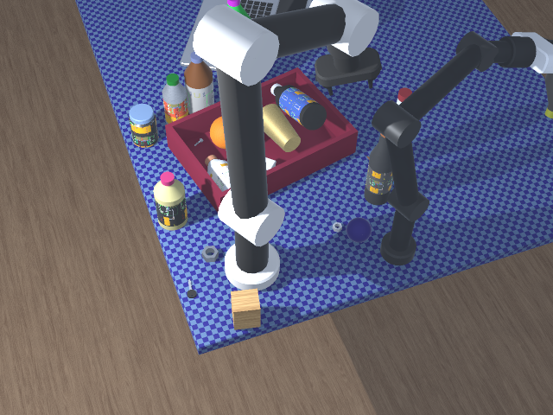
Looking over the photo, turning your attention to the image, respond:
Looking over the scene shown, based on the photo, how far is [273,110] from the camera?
205.4 centimetres

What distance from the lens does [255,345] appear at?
2541mm

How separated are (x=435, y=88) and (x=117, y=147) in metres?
1.687

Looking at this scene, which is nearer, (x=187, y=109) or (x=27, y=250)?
(x=187, y=109)

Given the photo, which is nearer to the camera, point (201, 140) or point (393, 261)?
point (393, 261)

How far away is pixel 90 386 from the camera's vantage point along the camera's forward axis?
245.3 cm

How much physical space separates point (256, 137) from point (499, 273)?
148.6cm

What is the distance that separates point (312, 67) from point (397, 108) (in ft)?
2.707

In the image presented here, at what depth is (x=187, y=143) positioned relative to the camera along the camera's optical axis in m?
2.085

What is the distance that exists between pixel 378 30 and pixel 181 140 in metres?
0.706

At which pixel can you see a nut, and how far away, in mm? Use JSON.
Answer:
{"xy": [211, 257], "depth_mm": 1863}

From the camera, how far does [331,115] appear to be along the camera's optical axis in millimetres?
2079

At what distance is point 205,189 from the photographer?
6.451 ft

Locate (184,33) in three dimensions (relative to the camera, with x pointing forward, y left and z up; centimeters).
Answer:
(233.8, 25.4, 48.0)

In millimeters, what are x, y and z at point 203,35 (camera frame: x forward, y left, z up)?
(1303, 112, 265)

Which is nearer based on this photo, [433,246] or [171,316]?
[433,246]

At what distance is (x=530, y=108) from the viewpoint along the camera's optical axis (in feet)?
7.152

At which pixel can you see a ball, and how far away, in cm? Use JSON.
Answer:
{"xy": [359, 229], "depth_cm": 187.2}

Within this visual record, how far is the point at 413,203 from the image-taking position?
171.8 centimetres
